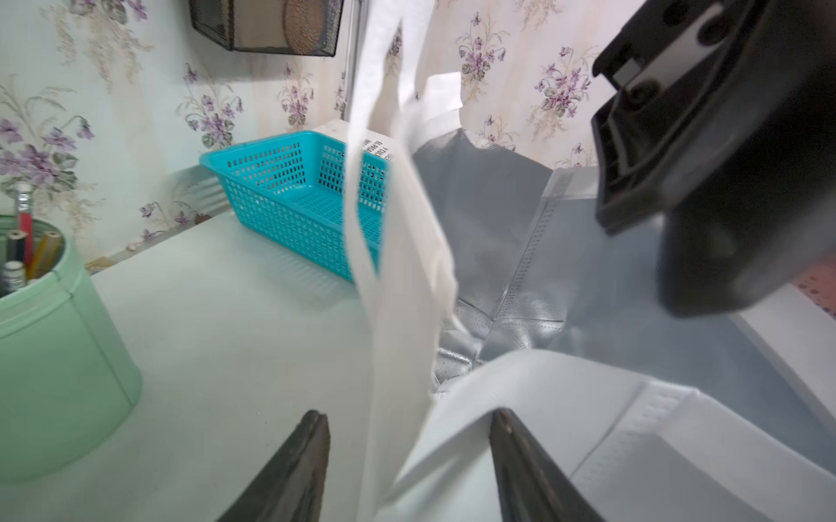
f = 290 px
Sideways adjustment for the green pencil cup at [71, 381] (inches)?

left: 9.5

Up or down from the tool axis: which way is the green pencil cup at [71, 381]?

down

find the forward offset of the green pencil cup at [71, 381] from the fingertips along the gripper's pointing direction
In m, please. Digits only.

0.085

